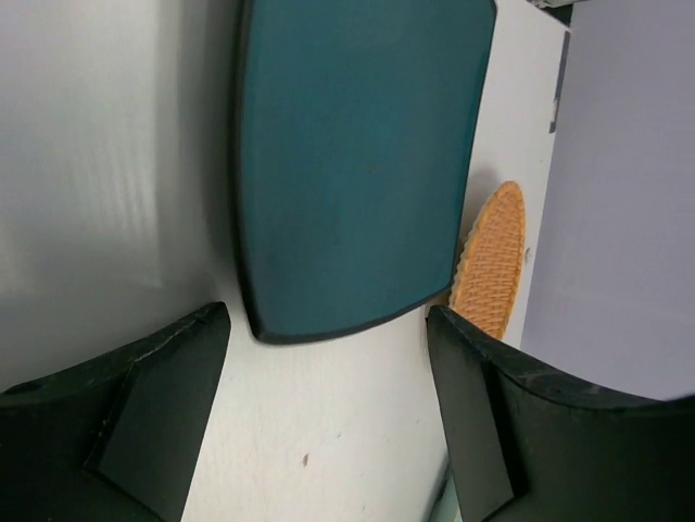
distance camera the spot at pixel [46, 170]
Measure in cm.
10.0 centimetres
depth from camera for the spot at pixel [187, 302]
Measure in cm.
14.1 centimetres
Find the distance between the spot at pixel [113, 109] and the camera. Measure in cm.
11.0 centimetres
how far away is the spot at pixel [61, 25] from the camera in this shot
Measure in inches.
3.8 inches
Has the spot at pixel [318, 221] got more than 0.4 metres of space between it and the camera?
Nope
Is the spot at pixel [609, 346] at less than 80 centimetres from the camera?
Yep
